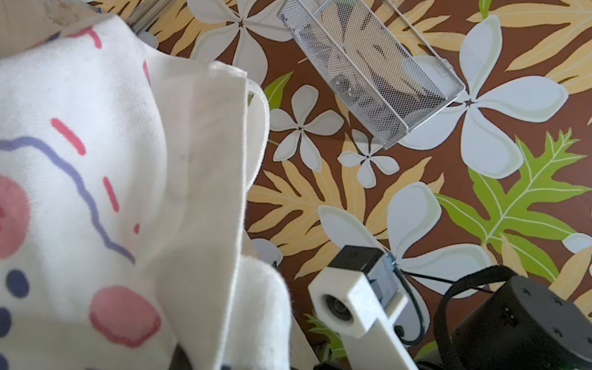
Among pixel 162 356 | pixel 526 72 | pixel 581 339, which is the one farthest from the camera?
pixel 526 72

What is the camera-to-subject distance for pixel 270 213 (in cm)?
78.0

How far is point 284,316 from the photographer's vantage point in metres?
0.124

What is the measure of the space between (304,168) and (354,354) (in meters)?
0.491

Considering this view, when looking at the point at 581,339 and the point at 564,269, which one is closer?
the point at 581,339

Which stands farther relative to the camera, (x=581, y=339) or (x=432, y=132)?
(x=432, y=132)

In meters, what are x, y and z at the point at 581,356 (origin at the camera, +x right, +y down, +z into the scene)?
(0.155, 0.089, 0.270)

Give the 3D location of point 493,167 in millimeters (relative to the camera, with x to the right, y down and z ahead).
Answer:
(298, -31, 694)

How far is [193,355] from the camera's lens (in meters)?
0.086

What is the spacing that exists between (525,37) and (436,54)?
0.118 meters

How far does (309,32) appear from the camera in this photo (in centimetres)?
62.4

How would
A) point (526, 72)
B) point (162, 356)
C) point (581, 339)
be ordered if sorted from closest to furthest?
point (162, 356) → point (581, 339) → point (526, 72)

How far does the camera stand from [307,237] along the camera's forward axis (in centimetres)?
76.9

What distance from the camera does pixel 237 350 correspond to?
110mm

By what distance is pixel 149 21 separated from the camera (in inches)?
30.05

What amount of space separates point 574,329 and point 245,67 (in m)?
0.614

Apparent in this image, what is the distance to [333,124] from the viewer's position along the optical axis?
2.401ft

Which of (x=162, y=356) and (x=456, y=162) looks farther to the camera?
(x=456, y=162)

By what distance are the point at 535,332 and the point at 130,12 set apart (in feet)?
2.604

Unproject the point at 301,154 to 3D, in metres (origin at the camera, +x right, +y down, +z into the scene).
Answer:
(0.003, -0.057, 0.751)

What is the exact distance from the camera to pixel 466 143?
69.6 cm

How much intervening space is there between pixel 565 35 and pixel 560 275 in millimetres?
336

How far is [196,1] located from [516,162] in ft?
2.082
